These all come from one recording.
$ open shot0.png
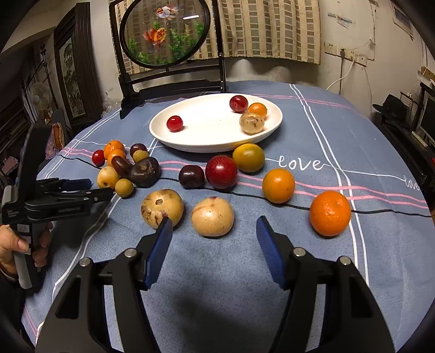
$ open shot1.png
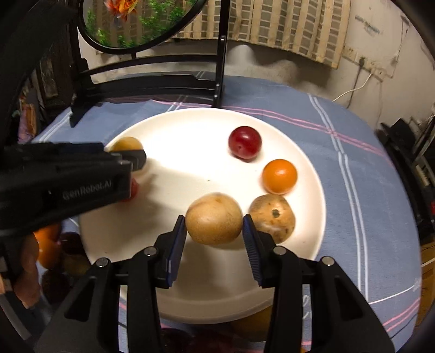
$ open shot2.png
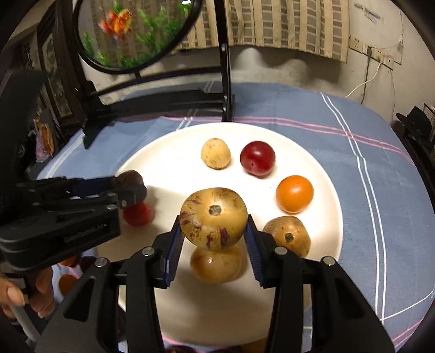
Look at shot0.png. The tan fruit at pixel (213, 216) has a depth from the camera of 14.5cm.
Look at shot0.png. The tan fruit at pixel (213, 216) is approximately 4.0cm in width.
